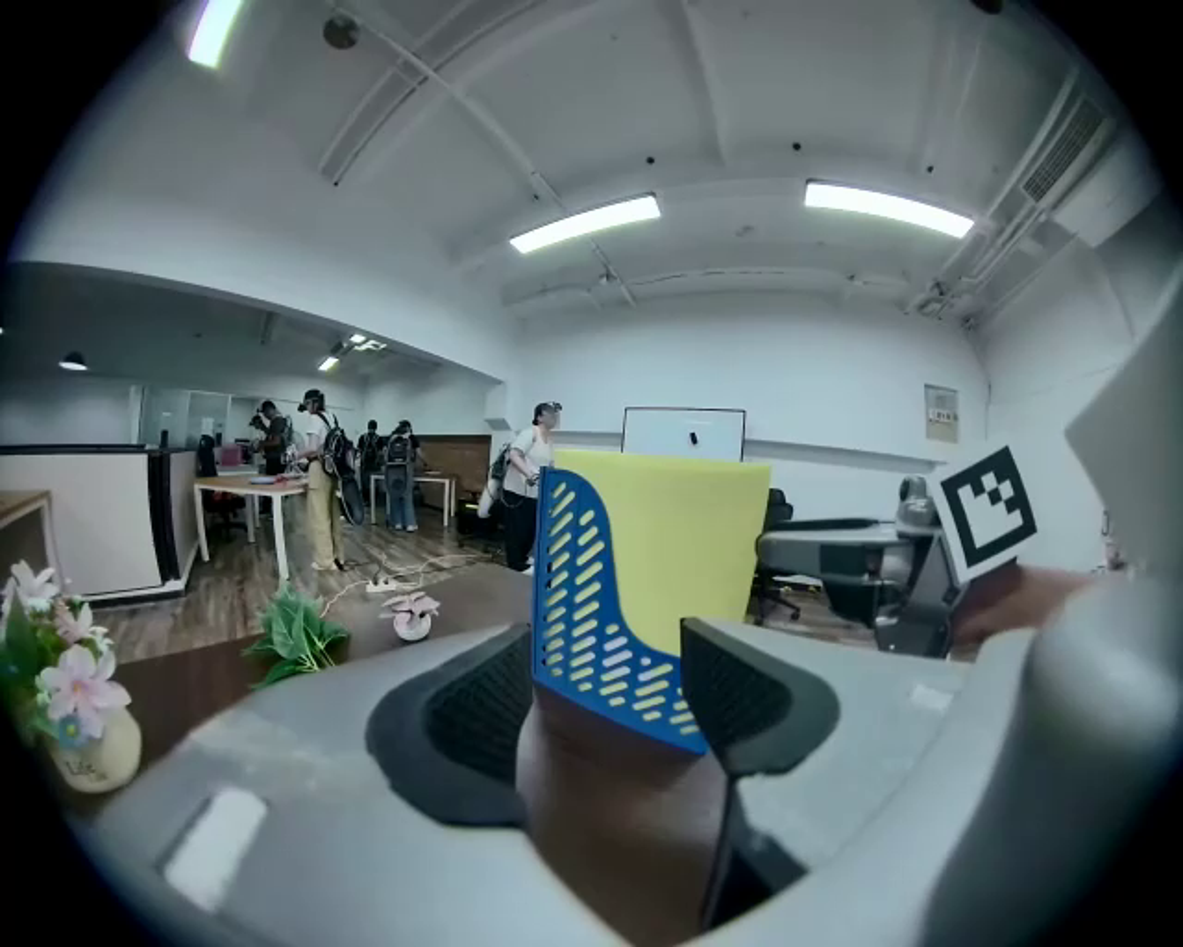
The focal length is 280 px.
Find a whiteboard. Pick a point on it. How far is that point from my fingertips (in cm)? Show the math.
Where the fingertips would meet: at (619, 610), depth ≈ 11.0 cm
Whiteboard: at (658, 431), depth ≈ 267.4 cm
Forward = object depth - fingertip depth = 267.4 - 11.0 = 256.4 cm
Right of the fingertips ≈ 56.6 cm
Down from the fingertips ≈ -54.6 cm
Straight-line distance = √(forward² + right² + down²) = √(256.4² + 56.6² + (-54.6)²) = 268.2 cm
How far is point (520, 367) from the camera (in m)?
3.57
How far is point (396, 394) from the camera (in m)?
4.84
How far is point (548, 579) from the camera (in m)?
0.33
